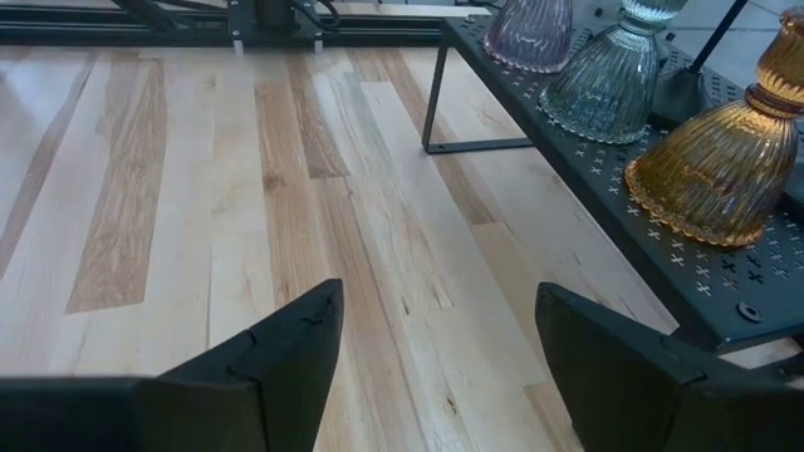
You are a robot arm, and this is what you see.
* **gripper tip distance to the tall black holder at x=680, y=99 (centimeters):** 26.0
